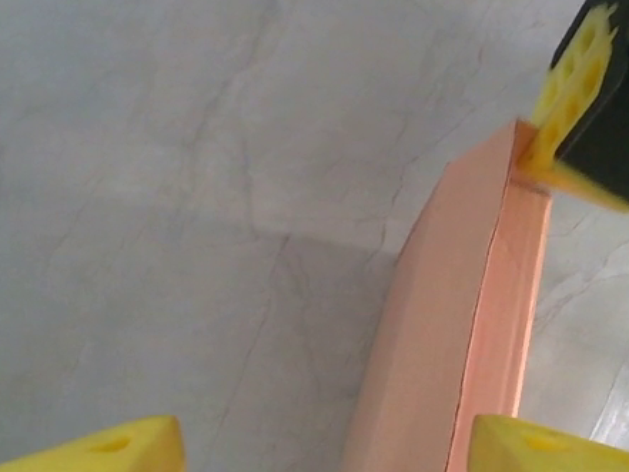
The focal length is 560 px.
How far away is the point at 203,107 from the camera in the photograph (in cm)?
33.8

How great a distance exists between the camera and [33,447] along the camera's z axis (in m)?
0.270

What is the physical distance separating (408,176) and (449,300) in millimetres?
156

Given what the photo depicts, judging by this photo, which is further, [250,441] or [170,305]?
[170,305]

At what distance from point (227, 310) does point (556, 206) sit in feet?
0.646

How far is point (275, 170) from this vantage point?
12.81 inches

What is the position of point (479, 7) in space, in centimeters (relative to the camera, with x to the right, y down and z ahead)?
(11.1, -15.3, 37.2)

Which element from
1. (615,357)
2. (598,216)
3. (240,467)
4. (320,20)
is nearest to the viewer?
(240,467)

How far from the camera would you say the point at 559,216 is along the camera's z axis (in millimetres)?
321

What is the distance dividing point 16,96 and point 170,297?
0.530 feet

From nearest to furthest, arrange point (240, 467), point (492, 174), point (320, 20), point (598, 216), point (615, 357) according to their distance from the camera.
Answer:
point (492, 174) < point (240, 467) < point (615, 357) < point (598, 216) < point (320, 20)

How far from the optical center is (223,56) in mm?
352

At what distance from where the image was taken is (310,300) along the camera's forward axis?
0.981 feet

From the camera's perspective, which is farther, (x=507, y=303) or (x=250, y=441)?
(x=250, y=441)

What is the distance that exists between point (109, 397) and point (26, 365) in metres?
0.046

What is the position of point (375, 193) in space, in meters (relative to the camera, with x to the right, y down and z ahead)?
(0.035, -0.025, 0.322)

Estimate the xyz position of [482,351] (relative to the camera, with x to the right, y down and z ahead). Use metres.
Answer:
(0.055, 0.038, 0.181)

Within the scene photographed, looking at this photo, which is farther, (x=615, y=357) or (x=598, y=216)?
(x=598, y=216)

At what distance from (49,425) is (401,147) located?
0.787ft

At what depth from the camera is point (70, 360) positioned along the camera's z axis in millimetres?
285

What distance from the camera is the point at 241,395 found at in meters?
0.281

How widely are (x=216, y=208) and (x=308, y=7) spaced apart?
0.153 metres

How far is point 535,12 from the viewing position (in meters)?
0.372
